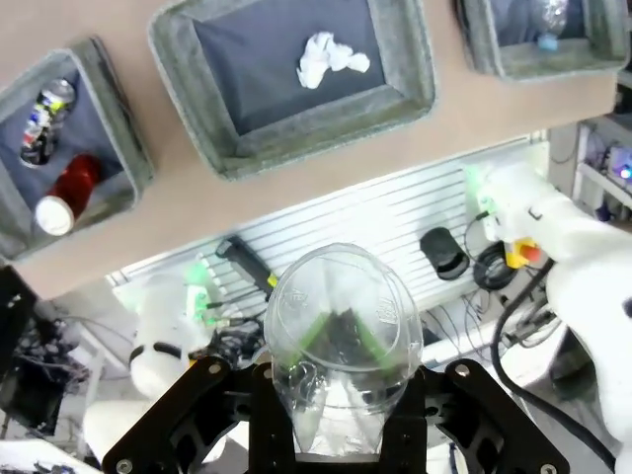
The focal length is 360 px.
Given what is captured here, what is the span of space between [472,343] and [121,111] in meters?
0.982

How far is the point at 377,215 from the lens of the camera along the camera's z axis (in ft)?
2.456

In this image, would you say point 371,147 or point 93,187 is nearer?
point 93,187

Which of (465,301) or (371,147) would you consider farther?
(465,301)

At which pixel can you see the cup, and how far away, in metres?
(341, 340), 0.103 metres

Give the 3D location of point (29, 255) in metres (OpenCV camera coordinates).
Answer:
(-0.427, 0.019, 0.400)

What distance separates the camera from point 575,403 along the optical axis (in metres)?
1.945

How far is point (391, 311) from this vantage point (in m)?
0.111

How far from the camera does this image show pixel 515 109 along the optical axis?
1.604 ft

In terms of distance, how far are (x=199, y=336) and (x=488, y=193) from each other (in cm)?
70.2

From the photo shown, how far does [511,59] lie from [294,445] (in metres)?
0.546

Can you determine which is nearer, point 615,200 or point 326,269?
point 326,269

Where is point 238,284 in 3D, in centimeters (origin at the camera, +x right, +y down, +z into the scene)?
(-18.1, 9.3, 77.0)

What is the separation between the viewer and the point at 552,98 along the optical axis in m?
0.483

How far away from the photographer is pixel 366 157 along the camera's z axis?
502mm

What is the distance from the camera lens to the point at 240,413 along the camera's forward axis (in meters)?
0.110

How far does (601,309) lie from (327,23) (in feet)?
1.820

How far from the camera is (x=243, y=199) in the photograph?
0.510 meters
